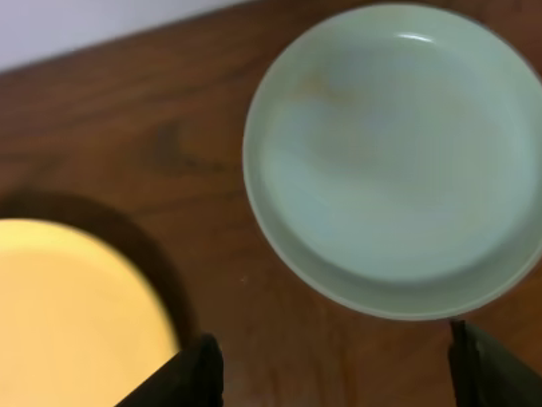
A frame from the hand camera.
From where the picture was taken, pixel <16, 316> is about 249 millimetres away.
The range from the camera to pixel <477, 283> is 239 millimetres.
The z-distance from the camera to pixel <368, 355> is 241 millimetres.
Pixel <16, 316> lies at a distance from pixel <368, 355> of about 192 millimetres.
The segment joining pixel <122, 217> and pixel <436, 265> has a length of 187 millimetres.
Measured from the camera, pixel <420, 230> is 252 millimetres away.
By my estimate, pixel <198, 35> is 284 millimetres from the camera.
